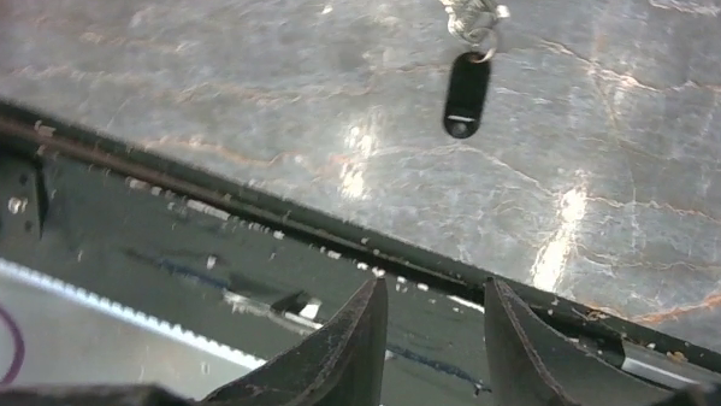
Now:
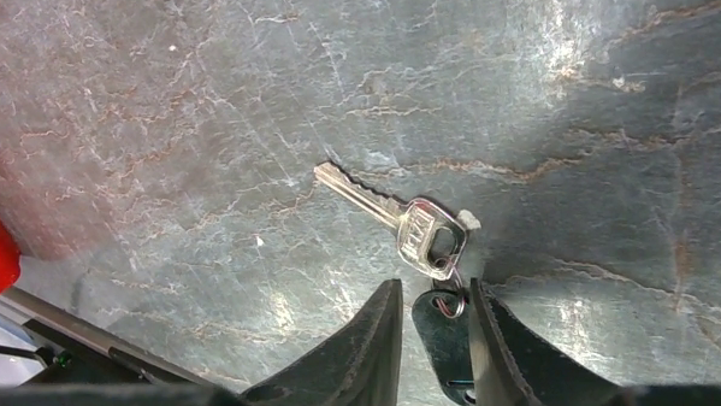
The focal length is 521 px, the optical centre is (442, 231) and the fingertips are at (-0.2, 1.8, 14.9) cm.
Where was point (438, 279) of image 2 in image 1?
[472, 45]
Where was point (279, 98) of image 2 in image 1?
out of view
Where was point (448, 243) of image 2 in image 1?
[485, 24]
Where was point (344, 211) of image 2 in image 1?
out of view
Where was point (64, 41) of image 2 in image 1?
out of view
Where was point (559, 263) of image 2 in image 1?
[542, 42]
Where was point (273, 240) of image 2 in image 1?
[343, 9]
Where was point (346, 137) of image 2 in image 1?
out of view
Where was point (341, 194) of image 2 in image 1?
out of view
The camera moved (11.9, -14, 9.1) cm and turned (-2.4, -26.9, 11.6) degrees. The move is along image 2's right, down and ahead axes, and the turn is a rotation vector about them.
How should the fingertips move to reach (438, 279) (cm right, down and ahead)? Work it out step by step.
In image 1: (472, 45)
Lens distortion: small
Without the rotation = (472, 45) rotated by (2.4, 26.9, -11.6) degrees = (696, -37)
Shift in y = -37 − 279 = -316 px
Pixels from centre = -37 − 231 = -268 px
Depth = (focal length × move down − pixels from centre × move ahead) / shift = (521 × (-14) − (-268) × 9.1) / (-316) = (-7294 − (-2438.8)) / (-316) = -4855.2 / (-316) = 15.4 cm
Right of the camera = (x − centre x) × depth / focal length = (438 − 442) × 15.4 / 521 = -0.1 cm
Down from the camera = (y − centre y) × depth / focal length = (279 − 231) × 15.4 / 521 = 1.4 cm
From the fingertips = (right, down, depth) − fingertips = (-0.1, 1.4, 15.4) − (-0.2, 1.8, 14.9) = (0.1, -0.4, 0.5) cm
Would closing now pinch that exact spot? yes
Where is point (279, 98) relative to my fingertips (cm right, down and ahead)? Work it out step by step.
In image 1: out of view, so can't triangulate
Estimated depth ≈ 15.3 cm
Right of the camera = (x − centre x) × depth / focal length = (279 − 442) × 15.3 / 521 = -4.8 cm
Down from the camera = (y − centre y) × depth / focal length = (98 − 231) × 15.3 / 521 = -3.9 cm
From the fingertips = (right, down, depth) − fingertips = (-4.8, -3.9, 15.3) − (-0.2, 1.8, 14.9) = (-4.6, -5.7, 0.4) cm
Would closing now pinch that exact spot? no
